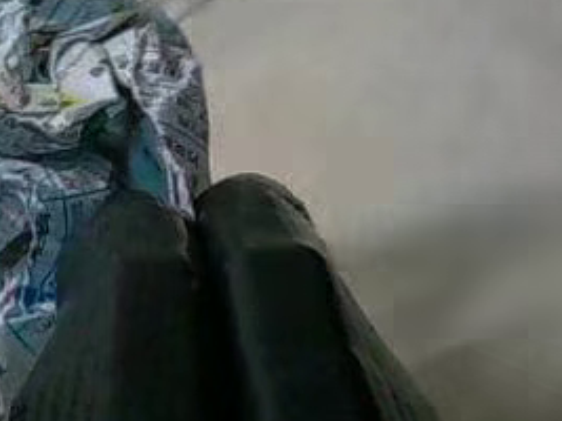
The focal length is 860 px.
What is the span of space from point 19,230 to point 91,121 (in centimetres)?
1.8

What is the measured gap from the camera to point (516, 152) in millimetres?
188

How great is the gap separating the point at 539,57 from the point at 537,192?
0.126 feet

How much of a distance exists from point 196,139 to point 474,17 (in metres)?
0.128

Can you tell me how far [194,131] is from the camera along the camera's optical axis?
0.115m

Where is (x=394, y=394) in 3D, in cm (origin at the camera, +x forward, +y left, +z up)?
(7.0, -0.8, -1.4)

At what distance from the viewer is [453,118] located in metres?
0.200

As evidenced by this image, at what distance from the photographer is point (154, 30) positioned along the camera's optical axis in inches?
4.89

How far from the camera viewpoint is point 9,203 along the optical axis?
0.113 meters

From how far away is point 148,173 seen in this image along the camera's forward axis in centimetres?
11.3

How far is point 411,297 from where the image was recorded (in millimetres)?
180

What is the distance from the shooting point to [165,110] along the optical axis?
114 millimetres

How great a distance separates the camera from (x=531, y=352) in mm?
168

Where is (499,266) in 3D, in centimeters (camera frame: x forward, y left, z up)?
(17.6, -4.1, -1.1)

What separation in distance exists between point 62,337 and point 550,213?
130 mm

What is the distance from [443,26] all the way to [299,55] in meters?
0.039

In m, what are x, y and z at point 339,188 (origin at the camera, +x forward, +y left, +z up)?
(0.199, -0.013, 0.005)

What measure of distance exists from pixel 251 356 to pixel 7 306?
56mm
